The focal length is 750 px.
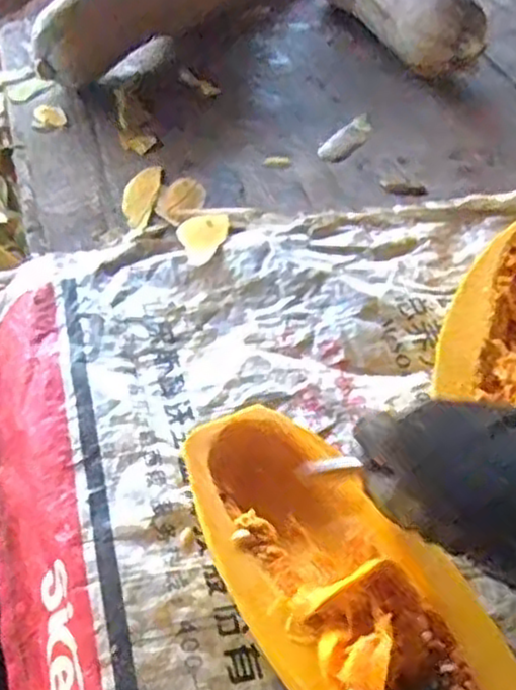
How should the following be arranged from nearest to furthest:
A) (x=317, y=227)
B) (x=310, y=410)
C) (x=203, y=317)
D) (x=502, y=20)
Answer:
1. (x=310, y=410)
2. (x=203, y=317)
3. (x=317, y=227)
4. (x=502, y=20)

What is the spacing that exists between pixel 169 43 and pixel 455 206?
41.7 centimetres

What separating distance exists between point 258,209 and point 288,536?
1.185 ft

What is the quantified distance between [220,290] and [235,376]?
0.101 m

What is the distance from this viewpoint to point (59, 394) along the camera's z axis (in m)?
0.550

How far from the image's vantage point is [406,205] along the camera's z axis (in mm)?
726

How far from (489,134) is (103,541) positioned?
0.600 meters

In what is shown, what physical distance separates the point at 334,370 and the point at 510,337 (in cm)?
12.6

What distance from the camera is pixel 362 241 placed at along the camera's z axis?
2.213 ft

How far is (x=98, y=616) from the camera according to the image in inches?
17.14

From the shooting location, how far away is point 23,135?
0.819 metres

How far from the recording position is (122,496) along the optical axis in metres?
0.491

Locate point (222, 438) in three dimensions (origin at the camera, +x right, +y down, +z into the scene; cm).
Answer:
(-2.2, 5.7, 45.6)

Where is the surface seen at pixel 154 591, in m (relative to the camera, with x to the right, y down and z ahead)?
(-0.063, 0.150, 0.447)

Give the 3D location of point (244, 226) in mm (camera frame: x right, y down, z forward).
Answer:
(-14, -108, 704)

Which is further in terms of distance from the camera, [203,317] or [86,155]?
[86,155]

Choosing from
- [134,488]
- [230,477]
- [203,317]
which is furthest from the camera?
[203,317]

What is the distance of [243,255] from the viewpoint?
652 millimetres

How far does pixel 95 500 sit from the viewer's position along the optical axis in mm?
490

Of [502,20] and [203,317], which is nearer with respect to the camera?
[203,317]

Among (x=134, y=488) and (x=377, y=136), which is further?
(x=377, y=136)

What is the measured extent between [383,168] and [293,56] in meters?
0.245

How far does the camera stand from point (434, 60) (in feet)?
2.804
